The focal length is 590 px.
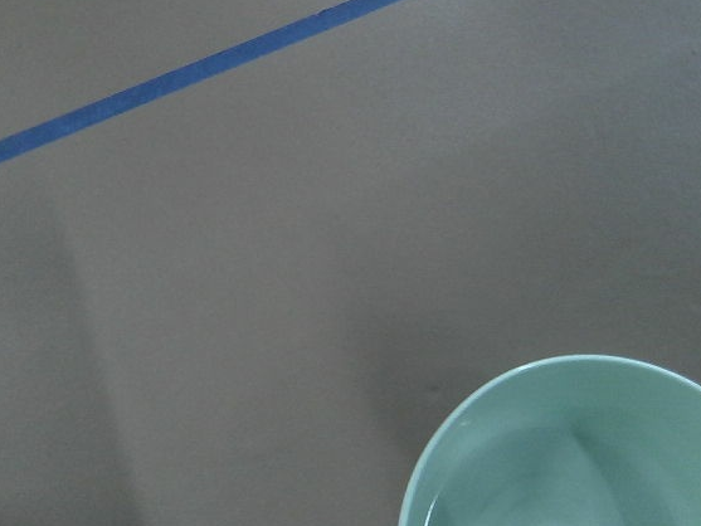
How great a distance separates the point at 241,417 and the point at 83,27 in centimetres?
18.2

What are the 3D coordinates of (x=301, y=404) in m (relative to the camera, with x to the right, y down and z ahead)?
(-0.017, 0.051, 0.208)

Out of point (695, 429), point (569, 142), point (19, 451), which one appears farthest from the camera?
point (569, 142)

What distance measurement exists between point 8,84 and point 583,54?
0.244 metres

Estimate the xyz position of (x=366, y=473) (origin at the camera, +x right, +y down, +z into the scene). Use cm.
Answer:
(0.6, 7.3, 20.1)

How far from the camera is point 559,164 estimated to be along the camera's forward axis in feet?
0.772

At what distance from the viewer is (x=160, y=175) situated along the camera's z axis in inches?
9.26

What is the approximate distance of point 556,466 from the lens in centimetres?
20.3

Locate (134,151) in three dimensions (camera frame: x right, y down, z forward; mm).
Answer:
(-87, -45, 239)

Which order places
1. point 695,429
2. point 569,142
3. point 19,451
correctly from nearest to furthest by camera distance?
point 695,429 → point 19,451 → point 569,142

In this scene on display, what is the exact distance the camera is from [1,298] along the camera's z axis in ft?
0.725

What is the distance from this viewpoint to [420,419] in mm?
206

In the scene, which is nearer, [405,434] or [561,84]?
[405,434]

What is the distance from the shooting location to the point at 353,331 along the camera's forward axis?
0.708 ft

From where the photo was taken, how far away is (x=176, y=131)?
9.48 inches

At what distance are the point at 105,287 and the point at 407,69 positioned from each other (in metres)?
0.150

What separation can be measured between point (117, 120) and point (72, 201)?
39mm

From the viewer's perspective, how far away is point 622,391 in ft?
0.612

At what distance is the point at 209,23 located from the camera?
10.10 inches

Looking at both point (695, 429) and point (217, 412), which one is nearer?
point (695, 429)

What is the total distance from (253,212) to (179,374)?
0.221ft

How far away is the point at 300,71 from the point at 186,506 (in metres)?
0.175

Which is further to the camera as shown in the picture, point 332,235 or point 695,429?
point 332,235
